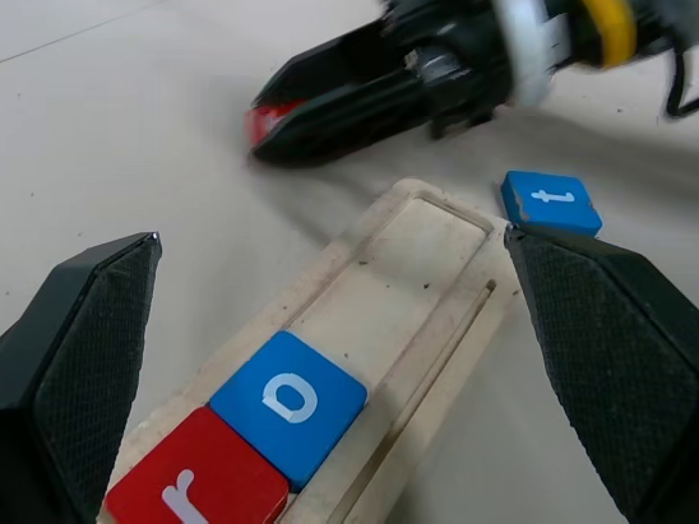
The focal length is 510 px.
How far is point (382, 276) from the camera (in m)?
0.17
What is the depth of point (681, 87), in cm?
19.2
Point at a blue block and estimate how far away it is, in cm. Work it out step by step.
Position in the image: (288, 402)
Opposite edges: (249, 359), (334, 444)
Size in pixels = √((334 − 249)² + (444 − 359)²) = 120 px
Physical size ≈ 3.1 cm
Distance from the camera = focal length × physical size ÷ size in pixels = 510 × 3.1 ÷ 120 = 13.2 cm
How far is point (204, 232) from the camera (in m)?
0.19
